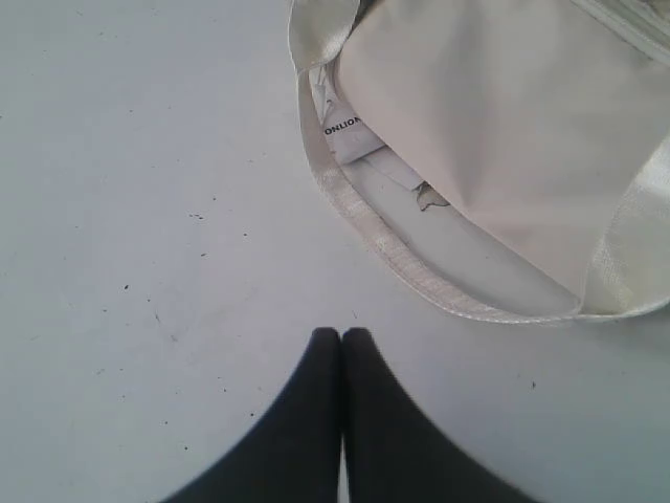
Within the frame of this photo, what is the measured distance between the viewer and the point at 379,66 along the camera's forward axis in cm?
27.4

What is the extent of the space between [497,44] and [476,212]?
76 millimetres

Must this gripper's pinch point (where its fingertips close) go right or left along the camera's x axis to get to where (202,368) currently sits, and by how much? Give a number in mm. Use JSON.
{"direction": "left", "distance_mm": 62}

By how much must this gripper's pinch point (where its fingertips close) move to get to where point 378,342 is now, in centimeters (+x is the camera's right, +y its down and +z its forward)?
(1.9, 2.0, 11.7)

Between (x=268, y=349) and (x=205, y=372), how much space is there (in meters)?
0.03

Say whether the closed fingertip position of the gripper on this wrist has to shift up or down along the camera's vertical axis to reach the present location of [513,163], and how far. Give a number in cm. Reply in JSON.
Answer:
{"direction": "up", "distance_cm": 6.0}

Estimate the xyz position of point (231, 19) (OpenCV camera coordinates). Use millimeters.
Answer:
(-91, -187, 465)

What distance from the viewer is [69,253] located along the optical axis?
0.977 feet

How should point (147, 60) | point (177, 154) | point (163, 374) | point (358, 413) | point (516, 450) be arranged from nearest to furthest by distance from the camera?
point (358, 413) < point (516, 450) < point (163, 374) < point (177, 154) < point (147, 60)

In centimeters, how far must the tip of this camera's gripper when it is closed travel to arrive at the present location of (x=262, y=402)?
11.8

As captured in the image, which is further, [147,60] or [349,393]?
[147,60]

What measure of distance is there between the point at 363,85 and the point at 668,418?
0.21 meters

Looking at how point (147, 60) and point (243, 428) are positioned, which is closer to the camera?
point (243, 428)

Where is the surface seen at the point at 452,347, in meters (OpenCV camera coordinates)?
(0.053, 0.053, 0.230)

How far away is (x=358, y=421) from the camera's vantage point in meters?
0.08

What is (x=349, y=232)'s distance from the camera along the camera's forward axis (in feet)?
0.92

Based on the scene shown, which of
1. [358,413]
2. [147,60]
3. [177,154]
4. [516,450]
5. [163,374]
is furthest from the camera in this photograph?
[147,60]

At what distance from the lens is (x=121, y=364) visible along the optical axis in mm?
246

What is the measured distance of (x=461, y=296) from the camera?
0.795 ft

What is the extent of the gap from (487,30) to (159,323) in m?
0.21

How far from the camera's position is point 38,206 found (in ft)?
1.07

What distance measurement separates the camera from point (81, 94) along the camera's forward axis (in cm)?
40.6

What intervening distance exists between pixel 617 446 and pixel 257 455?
0.592 ft

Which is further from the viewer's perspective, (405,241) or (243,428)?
(405,241)

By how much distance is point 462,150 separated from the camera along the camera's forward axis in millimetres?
243

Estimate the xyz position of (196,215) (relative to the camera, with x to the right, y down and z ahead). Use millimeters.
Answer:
(-81, -8, 305)

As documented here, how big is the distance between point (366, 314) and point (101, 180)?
202 millimetres
